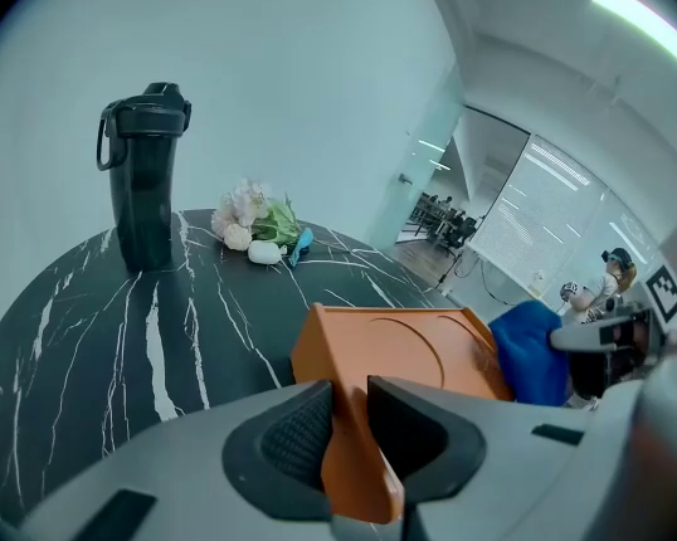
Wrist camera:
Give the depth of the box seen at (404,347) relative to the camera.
14.6 cm

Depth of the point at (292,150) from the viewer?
92.9 cm

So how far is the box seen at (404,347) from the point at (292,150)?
110.3 cm

